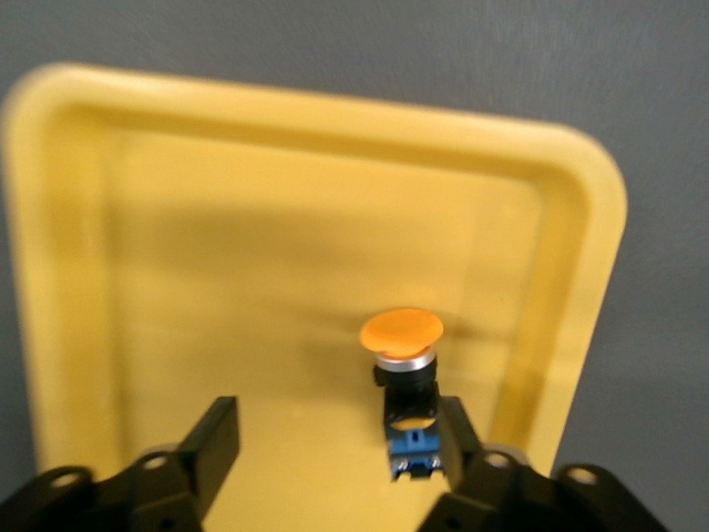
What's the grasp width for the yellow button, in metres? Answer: In reality, the yellow button is 0.038 m wide.
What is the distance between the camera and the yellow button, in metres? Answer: In this image, the depth of the yellow button is roughly 0.201 m.
